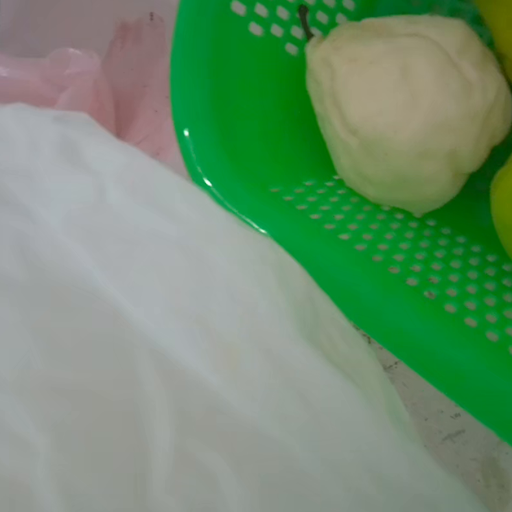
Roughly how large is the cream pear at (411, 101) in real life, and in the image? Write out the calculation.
Actual span ≈ 7.2 cm
Opposite edges: (379, 18), (450, 199)
Apparent span = √((450 - 379)² + (199 - 18)²) = 194 px
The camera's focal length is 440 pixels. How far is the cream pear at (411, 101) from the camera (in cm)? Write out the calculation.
Distance from the camera = focal length × actual span / apparent span = 440 × 7.2 / 194 = 16.3 cm
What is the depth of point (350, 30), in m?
0.177
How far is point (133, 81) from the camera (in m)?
0.346
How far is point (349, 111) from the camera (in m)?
0.169
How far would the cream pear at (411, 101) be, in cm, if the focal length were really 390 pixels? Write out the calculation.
Distance from the camera = focal length × actual span / apparent span = 390 × 7.2 / 194 = 14.5 cm
